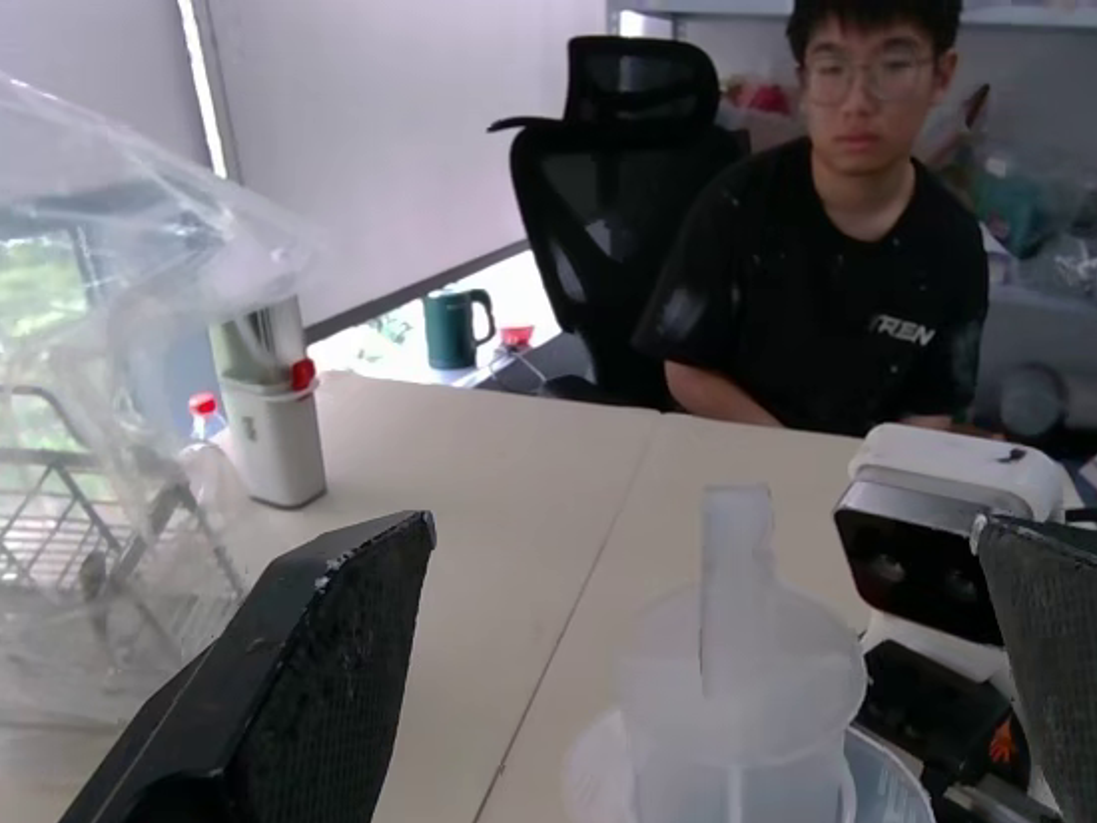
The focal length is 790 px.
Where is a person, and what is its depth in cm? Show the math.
Position in the image: (848, 240)
Edges: (687, 218), (976, 218)
Apparent size = 976 - 687 = 289 px
True size ≈ 38.9 cm
Distance from the camera = focal length * true size / apparent size = 790 * 38.9 / 289 = 106.3 cm
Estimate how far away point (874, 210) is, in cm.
99.3
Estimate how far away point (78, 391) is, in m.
0.34
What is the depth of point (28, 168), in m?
0.31
